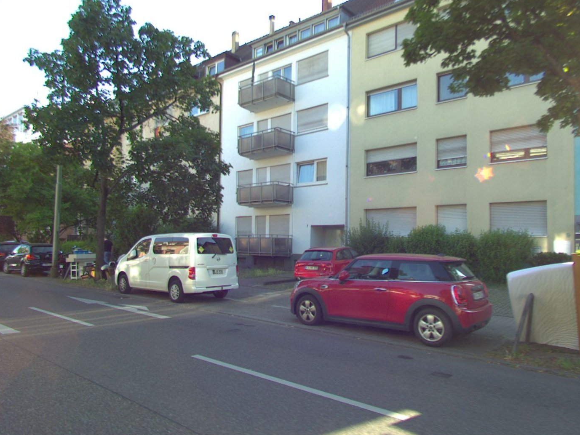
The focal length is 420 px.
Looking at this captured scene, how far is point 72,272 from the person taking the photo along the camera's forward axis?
1642 cm

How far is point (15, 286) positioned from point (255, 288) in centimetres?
839

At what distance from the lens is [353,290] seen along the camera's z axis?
759 centimetres

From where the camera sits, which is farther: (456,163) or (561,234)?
(456,163)

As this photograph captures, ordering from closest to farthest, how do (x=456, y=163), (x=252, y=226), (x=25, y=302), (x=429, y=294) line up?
(x=429, y=294) → (x=25, y=302) → (x=456, y=163) → (x=252, y=226)

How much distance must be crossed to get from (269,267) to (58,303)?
14059 millimetres

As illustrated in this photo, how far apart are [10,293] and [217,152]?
742 cm

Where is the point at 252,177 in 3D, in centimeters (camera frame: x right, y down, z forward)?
(-219, -229, 2495)

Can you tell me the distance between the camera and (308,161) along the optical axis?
73.6 feet

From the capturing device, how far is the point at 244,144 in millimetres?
23722

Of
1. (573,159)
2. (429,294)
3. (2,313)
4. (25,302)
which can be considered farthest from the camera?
(573,159)

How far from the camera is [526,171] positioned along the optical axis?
15664mm

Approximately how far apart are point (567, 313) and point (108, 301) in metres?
10.4

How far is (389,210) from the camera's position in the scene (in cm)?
1925

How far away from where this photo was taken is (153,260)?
11.7 m

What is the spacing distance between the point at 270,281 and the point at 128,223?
26.3 ft

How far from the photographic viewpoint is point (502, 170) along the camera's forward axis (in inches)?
637

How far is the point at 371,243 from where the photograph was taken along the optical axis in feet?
60.2

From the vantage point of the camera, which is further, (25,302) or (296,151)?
(296,151)

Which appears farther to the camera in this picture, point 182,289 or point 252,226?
point 252,226

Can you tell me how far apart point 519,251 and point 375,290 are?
31.7 feet

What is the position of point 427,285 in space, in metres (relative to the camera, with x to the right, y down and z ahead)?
(2.21, 1.07, 6.78)

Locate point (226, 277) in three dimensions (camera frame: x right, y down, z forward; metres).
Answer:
(-1.72, 1.59, 11.34)
